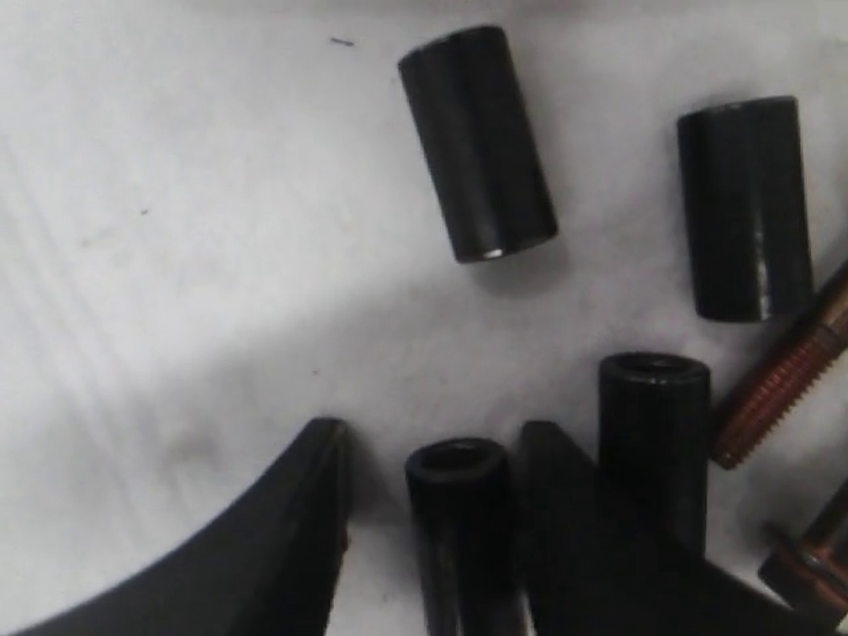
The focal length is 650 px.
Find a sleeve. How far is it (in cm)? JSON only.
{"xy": [457, 531], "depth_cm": 10.0}
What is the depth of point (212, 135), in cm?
10.5
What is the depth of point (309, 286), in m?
0.11
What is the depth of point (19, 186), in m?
0.11
